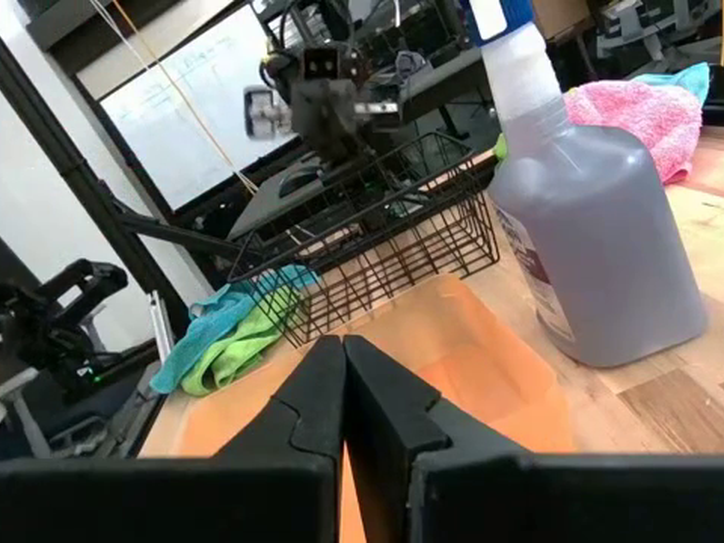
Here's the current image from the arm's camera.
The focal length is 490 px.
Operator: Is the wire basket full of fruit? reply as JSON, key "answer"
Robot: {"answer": "no"}
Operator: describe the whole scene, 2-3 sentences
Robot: The view is tilted, looking over dark gripper fingers at a wooden work surface with a translucent orange tray and a black wire basket. A large plastic bottle with a blue top stands on the right with a pink cloth behind it, and blue and green cloths lie on the left. Behind that are robot-like equipment, a whiteboard and some chairs.
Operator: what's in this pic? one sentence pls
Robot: A wooden tabletop seen past a black gripper, with an orange tray, a black wire basket, a big plastic bottle with a blue top and some coloured cloths.
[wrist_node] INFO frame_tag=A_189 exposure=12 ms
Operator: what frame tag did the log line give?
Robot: The frame tag is A_189.
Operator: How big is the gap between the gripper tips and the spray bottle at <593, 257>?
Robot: 23.4 cm
